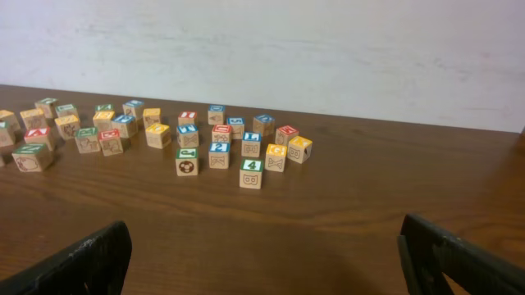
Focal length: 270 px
1. Which has fewer pixel columns between it and the image's left edge: the cube @ x=31, y=156 or the green block @ x=184, y=152?
the cube
2. To guide a person at the camera from the green block @ x=184, y=152 to the cube @ x=31, y=156, do I say go right or left?
left
